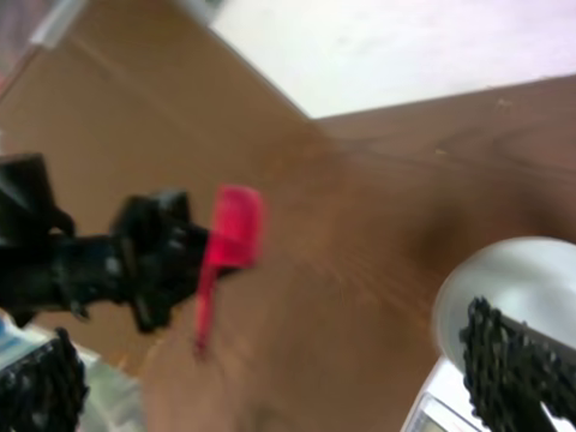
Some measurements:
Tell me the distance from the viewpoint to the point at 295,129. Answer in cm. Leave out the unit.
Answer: 103.8
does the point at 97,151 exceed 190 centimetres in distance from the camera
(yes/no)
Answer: no
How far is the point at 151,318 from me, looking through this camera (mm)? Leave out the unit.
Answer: 295
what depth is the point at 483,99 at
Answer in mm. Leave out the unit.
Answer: 576
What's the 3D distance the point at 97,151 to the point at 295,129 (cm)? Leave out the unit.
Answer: 49.5
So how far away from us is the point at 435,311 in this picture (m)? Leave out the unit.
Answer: 0.430
